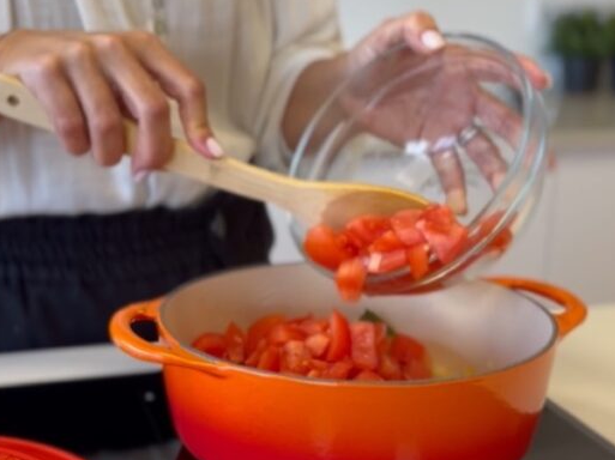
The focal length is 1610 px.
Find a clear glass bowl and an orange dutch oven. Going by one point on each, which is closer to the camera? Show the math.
Clear glass bowl: at (438, 139), depth ~ 110.7 cm
Orange dutch oven: at (357, 415), depth ~ 84.6 cm
Comparison: 84.6 < 110.7
Answer: orange dutch oven
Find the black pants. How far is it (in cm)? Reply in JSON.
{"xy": [31, 289], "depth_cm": 117.8}
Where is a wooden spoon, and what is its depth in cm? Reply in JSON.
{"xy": [234, 170], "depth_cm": 99.2}
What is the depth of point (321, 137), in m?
1.136
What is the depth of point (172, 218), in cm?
120.5
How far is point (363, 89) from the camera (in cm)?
113.3
